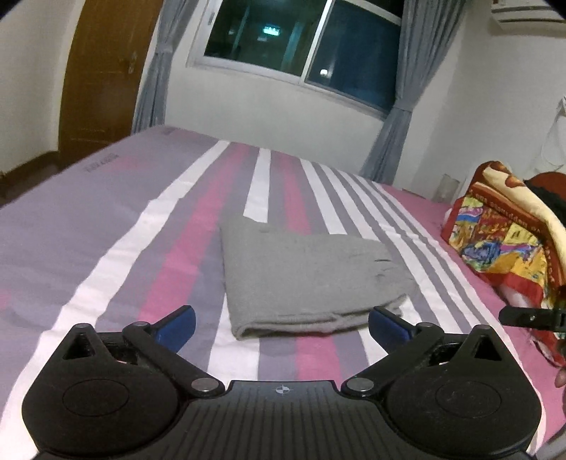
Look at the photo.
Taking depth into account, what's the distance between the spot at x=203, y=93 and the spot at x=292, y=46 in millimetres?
around 755 mm
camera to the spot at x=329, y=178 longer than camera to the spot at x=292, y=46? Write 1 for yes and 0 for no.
0
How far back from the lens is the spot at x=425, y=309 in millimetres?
around 467 mm
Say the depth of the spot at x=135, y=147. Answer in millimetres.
around 765 mm
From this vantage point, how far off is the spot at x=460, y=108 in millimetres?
around 1556 mm
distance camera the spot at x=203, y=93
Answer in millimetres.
around 1640 mm
